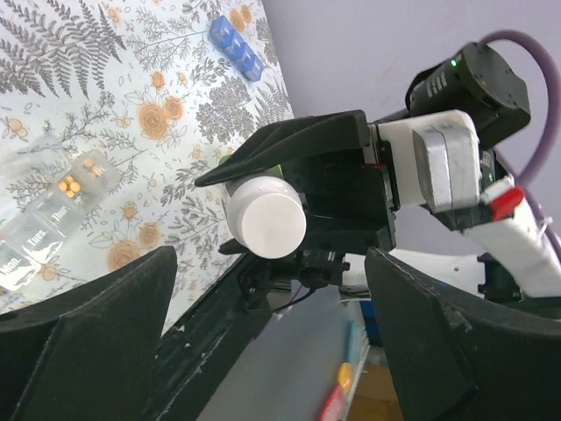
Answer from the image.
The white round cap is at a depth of 19.8 centimetres.
